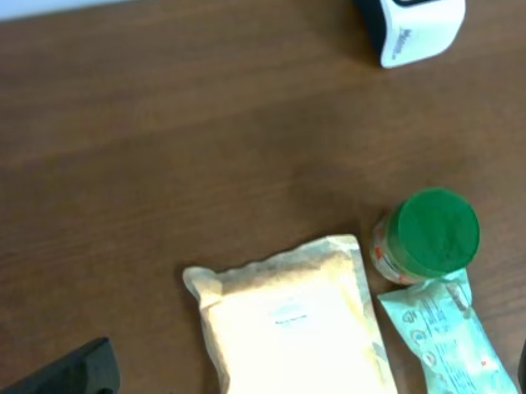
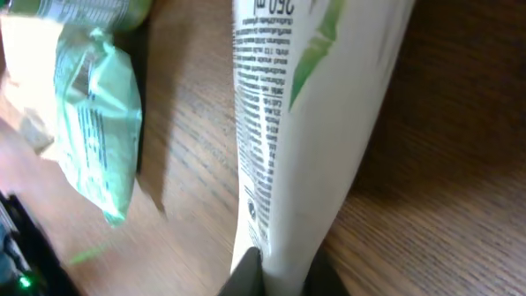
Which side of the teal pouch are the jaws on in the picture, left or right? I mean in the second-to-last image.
left
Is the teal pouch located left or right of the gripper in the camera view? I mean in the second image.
left
